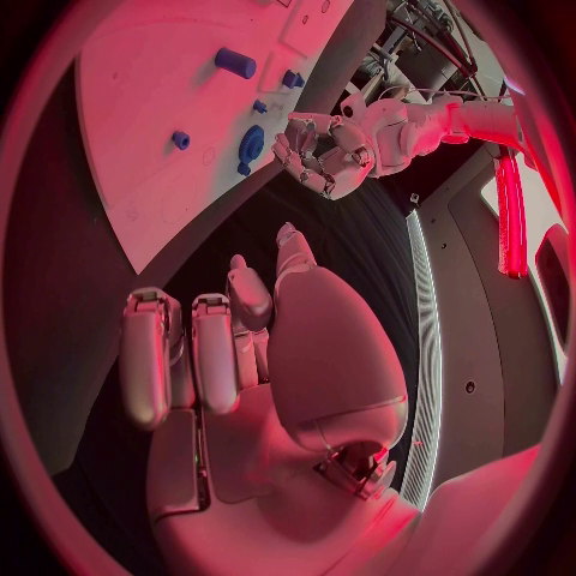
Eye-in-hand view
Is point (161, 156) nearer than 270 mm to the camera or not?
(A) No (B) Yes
B
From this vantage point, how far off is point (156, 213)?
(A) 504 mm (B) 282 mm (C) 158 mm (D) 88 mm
C
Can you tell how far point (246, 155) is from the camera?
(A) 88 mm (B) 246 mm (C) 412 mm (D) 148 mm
B
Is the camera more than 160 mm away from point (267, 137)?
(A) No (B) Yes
B
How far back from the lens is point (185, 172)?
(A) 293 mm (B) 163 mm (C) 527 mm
B
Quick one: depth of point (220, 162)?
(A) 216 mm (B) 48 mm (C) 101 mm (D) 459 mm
A
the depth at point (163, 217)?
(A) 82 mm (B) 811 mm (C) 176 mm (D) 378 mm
C
